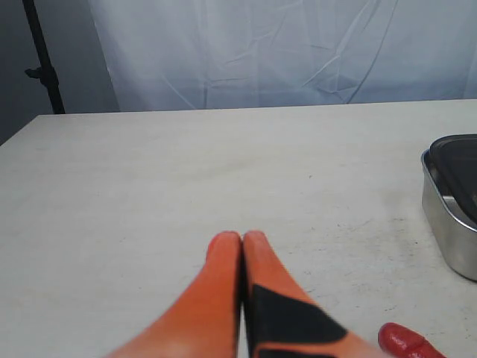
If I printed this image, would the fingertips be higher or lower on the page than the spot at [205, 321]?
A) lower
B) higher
B) higher
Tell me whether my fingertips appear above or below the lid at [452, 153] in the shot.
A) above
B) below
B) below
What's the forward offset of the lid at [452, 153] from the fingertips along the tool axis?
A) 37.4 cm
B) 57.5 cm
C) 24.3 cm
C) 24.3 cm
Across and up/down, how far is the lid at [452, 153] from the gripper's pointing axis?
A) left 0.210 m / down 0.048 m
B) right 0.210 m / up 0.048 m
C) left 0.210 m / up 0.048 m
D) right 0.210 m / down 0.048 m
D) right 0.210 m / down 0.048 m
